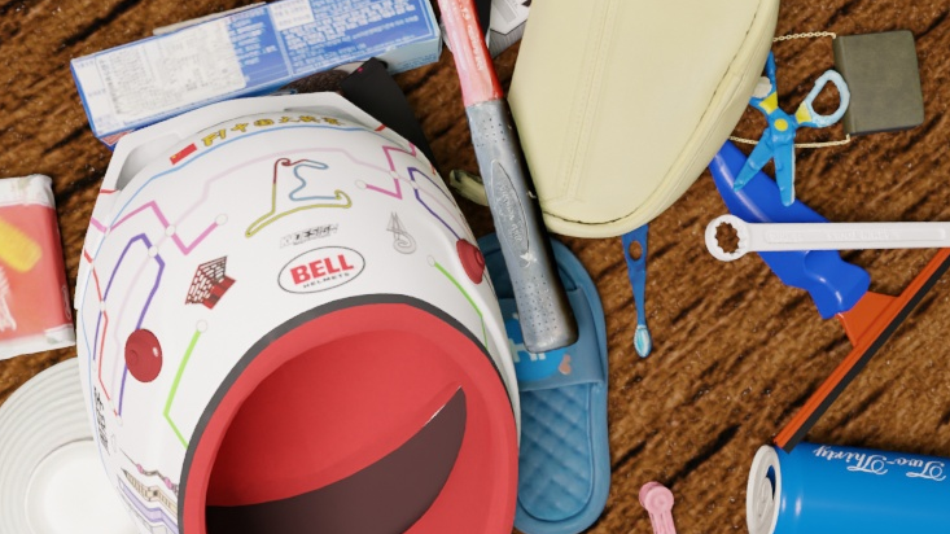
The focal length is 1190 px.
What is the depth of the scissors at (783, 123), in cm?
83.7
